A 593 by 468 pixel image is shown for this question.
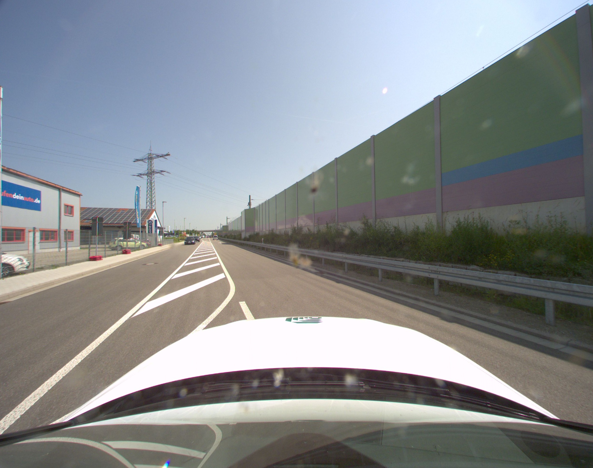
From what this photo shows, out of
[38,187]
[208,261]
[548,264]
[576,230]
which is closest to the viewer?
[548,264]

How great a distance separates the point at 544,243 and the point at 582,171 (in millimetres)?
1954

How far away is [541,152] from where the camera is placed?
611 centimetres

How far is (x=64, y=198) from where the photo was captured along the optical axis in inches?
1048

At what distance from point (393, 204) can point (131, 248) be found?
25554 mm

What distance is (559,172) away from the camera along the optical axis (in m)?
5.80

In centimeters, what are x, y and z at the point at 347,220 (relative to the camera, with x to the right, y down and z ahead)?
(306, -78, 1455)

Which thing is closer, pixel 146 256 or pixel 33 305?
pixel 33 305

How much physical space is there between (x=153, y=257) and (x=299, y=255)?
41.9ft

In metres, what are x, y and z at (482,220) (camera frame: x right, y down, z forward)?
(6.02, -0.39, 7.34)

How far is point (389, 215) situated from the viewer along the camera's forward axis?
11.3m

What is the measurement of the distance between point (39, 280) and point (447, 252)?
1470cm

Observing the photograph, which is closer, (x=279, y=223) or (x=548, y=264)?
(x=548, y=264)

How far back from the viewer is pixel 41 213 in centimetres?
2283

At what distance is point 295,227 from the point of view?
21783mm

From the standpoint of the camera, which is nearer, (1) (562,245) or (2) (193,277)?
(1) (562,245)

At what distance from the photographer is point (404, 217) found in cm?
1031

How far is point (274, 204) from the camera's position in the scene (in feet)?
99.1

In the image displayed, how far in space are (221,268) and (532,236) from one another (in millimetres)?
10600

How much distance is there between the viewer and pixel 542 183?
6094 mm

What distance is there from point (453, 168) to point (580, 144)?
308cm

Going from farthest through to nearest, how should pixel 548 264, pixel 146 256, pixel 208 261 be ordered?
pixel 146 256, pixel 208 261, pixel 548 264

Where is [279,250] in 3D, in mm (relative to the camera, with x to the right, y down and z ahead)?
(-1905, 1632, 20281)
